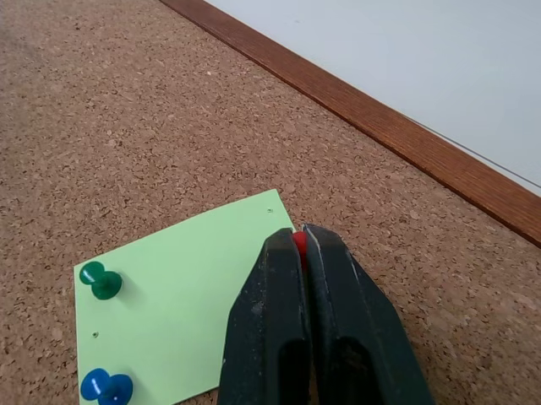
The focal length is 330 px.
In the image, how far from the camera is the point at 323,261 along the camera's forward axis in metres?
0.074

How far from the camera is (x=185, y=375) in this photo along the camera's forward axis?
8.6cm

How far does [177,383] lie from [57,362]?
35mm

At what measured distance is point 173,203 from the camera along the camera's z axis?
0.118 metres

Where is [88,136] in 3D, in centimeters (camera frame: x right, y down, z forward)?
(-7.4, -2.8, 13.9)

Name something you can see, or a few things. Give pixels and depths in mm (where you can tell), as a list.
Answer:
- green note (182,295): 99 mm
- green pushpin (102,280): 96 mm
- red pushpin (299,245)
- blue pushpin (106,388): 81 mm

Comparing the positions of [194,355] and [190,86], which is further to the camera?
[190,86]

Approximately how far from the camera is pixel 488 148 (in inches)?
5.36

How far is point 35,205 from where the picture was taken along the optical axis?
0.120 meters

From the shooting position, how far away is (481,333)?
9.1cm

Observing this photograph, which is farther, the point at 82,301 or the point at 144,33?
the point at 144,33

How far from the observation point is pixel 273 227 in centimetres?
11.1

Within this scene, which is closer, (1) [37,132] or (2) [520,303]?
(2) [520,303]

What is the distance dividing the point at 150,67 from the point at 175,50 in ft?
0.059

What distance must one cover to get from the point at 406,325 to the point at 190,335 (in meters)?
0.060

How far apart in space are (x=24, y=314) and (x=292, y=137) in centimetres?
10.8

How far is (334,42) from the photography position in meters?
0.182

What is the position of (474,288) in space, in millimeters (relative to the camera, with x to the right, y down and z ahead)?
(62, 25, 98)
